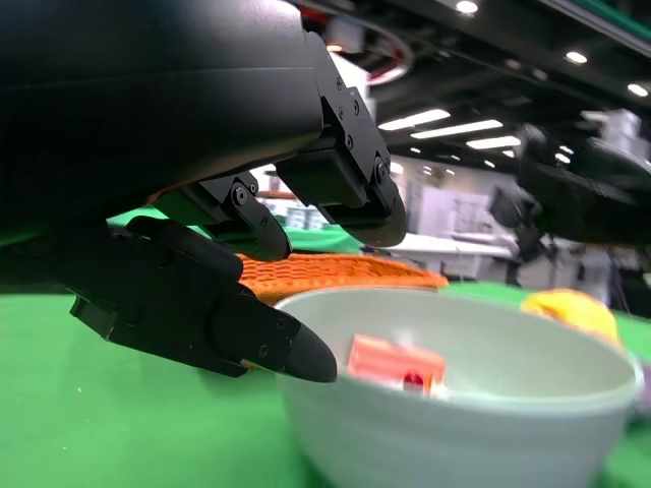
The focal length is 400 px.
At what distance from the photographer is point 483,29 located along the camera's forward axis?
175.49 inches

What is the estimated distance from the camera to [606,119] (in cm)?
241.9

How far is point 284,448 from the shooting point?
0.258m

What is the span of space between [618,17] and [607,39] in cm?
43.6

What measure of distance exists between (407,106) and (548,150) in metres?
6.073

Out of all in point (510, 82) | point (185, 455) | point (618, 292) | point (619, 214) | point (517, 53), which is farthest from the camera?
point (510, 82)

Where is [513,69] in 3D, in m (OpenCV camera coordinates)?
(2.314, -2.245, 5.036)

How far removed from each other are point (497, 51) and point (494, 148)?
1.680 meters

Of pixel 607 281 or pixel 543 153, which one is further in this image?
pixel 607 281

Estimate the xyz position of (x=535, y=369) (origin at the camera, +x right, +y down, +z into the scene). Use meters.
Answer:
(0.137, 0.084, 0.265)

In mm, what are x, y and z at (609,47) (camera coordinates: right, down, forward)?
(3204, -2285, 4530)

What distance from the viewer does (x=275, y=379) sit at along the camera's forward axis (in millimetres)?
354

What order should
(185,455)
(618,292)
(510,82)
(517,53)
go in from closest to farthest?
(185,455), (618,292), (517,53), (510,82)

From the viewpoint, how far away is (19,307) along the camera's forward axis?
46.7 centimetres

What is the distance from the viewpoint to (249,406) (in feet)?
1.002

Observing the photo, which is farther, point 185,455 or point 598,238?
point 598,238

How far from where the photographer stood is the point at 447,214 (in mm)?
6049

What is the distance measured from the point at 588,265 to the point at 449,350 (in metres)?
2.584

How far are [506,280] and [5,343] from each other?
1866mm

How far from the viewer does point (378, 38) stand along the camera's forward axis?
5.034m

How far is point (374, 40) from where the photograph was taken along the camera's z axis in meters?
5.043

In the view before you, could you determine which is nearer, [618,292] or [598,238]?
[598,238]

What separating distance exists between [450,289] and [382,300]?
1.694 ft
